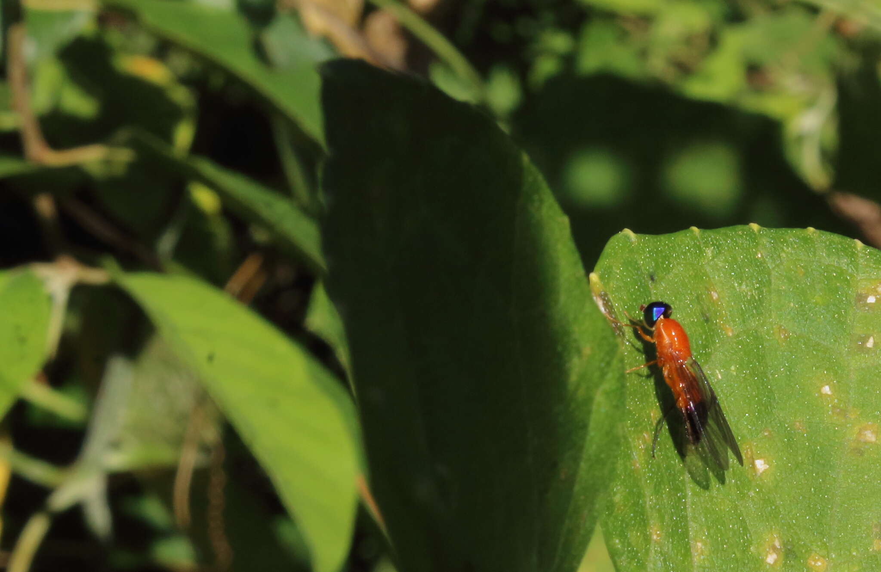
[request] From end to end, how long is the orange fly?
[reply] 0.4 inches.
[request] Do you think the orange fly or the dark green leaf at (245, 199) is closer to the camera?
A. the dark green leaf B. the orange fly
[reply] B.
